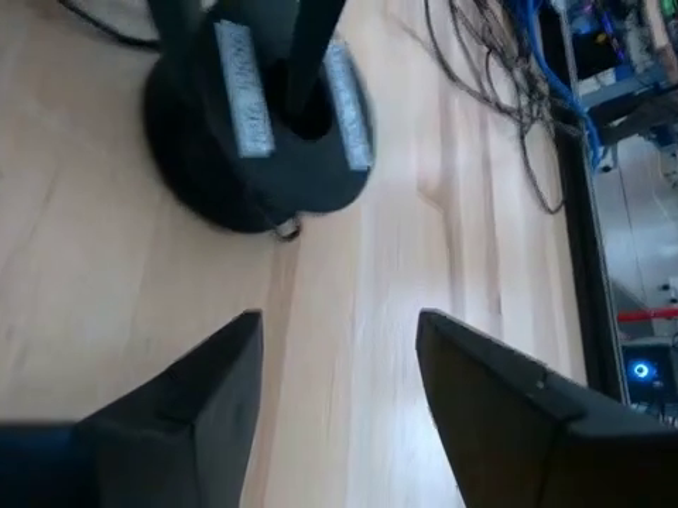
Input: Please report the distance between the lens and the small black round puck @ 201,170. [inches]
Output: 5.4 inches.
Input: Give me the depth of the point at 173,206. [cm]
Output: 13.1 centimeters.
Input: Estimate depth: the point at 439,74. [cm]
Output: 28.8 centimeters.
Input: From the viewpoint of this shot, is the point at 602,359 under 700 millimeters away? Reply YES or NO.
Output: YES.
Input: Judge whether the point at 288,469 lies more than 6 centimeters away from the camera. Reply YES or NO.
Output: YES.
